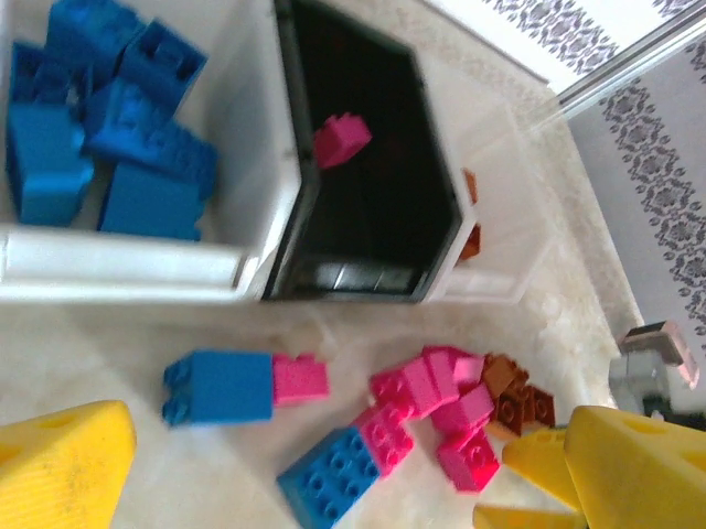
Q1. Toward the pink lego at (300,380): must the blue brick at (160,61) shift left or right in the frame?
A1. right

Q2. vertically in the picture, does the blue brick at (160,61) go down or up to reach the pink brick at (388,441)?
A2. down

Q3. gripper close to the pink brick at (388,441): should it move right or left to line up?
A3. right

